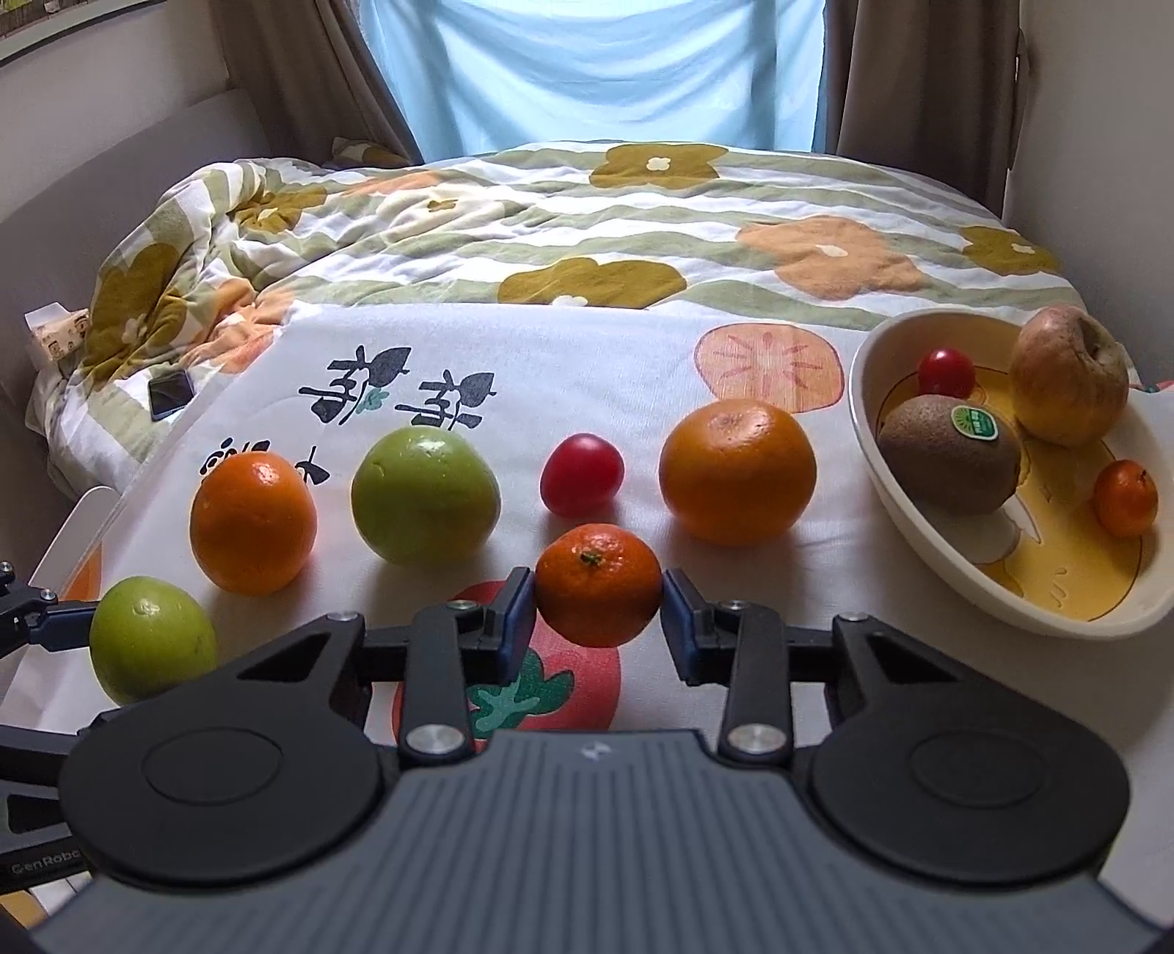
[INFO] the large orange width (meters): 0.06
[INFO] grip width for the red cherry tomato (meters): 0.03
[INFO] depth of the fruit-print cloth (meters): 0.31
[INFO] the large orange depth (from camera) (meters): 0.18
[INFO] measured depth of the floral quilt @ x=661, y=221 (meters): 0.83
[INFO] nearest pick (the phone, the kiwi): kiwi
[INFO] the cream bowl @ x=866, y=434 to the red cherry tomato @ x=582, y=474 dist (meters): 0.11
